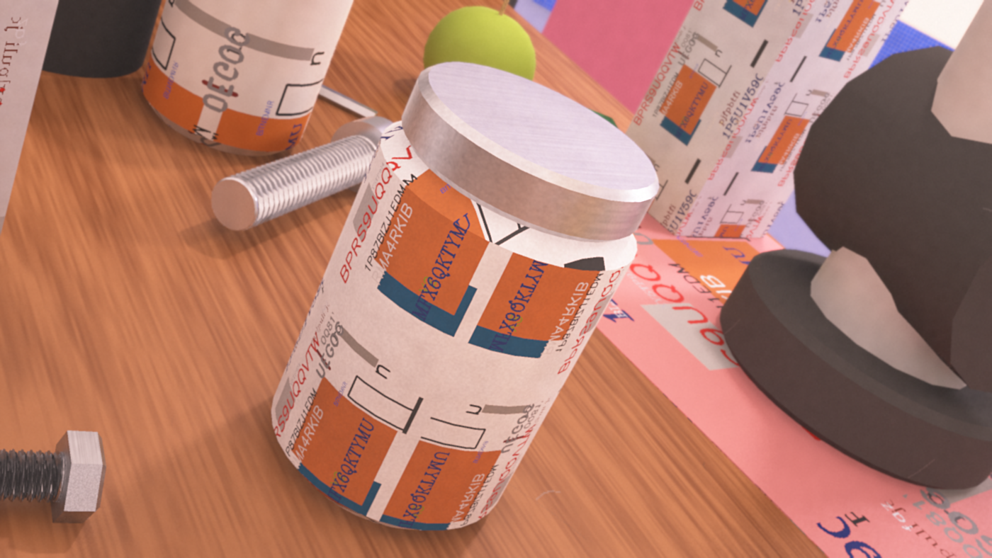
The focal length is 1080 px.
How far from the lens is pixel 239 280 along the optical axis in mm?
366

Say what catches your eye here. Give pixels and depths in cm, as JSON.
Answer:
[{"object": "bolt", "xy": [298, 177], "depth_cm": 39.8}]

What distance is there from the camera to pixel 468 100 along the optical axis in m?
0.26

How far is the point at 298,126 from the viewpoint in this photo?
454mm

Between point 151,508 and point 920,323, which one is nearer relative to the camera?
point 151,508

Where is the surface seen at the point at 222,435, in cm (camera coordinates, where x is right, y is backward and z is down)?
(-7.5, -29.7, 4.3)

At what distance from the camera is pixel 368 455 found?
27.7 cm

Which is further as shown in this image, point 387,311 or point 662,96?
point 662,96

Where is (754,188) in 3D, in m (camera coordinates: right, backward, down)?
(0.144, -0.600, -0.050)

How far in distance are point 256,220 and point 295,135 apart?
8.9cm

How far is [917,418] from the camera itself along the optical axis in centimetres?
42.9

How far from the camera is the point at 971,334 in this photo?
1.362 feet

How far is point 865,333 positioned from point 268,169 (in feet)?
0.84

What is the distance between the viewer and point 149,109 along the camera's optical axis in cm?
44.7

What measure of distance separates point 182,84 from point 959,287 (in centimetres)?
30.8

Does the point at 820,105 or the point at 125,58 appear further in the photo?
the point at 820,105

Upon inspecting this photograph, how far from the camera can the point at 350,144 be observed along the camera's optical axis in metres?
0.44

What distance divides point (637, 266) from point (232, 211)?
219 millimetres
